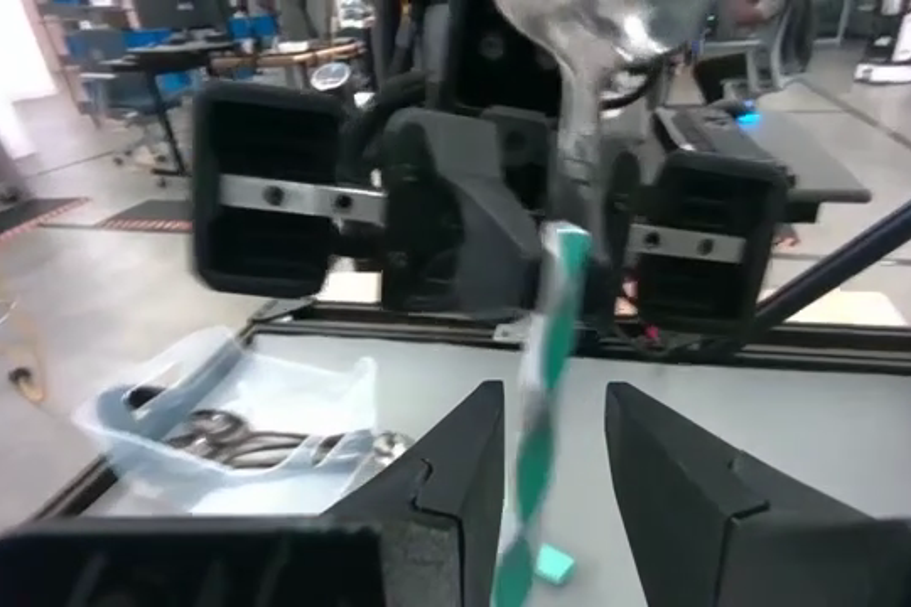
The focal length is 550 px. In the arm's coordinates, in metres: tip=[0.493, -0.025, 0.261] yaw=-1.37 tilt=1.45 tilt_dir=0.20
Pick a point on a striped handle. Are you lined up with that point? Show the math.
Striped handle: at (549, 343)
Where the gripper would land if lowered straight down: (558, 403)
Gap right in the image ≈ -0.001 m
Gap up in the image ≈ -0.001 m
Image right, in the arm's axes = (cos(yaw), sin(yaw)) = (cos(-1.37), sin(-1.37)) = (0.199, -0.980)
Image up, in the arm's axes = (-sin(yaw), cos(yaw)) = (0.980, 0.199)
Move = gap right × image right + gap up × image up = -0.001 × (0.199, -0.980) + (-0.001) × (0.980, 0.199) = (-0.001, 0.001) m
Goal = tip + move = (0.493, -0.025) + (-0.001, 0.001) = (0.492, -0.024) m
Distance to move = √((-0.001)² + 0.001²) = 0.001 m
Lined up (within 0.02 m)? 0.001 < 0.02, so yes
